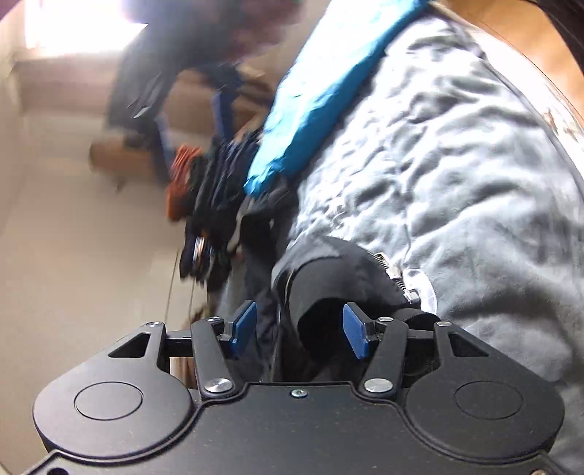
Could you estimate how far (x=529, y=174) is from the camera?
14.2 cm

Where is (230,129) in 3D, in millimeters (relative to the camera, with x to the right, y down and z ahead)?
(-71, -115, 260)

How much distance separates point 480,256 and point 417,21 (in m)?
0.327

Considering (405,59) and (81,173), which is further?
(81,173)

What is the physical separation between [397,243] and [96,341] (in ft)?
6.525

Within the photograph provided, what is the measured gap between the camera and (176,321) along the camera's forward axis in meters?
1.652

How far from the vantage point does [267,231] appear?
1.865 ft

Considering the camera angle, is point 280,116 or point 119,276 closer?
point 280,116

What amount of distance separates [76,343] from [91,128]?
5.017 feet

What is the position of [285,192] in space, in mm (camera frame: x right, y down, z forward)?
(-27, -93, 510)

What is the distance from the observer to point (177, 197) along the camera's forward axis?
723mm

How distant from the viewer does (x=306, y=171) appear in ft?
1.670

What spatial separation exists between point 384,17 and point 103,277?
2.095 m

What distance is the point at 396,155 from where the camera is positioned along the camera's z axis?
281 millimetres

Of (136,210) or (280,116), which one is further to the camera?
(136,210)

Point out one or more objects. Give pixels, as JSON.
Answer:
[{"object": "zip", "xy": [396, 272]}, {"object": "black cuff", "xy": [328, 289]}]

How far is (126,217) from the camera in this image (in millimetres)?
1826

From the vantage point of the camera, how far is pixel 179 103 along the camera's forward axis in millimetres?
1353
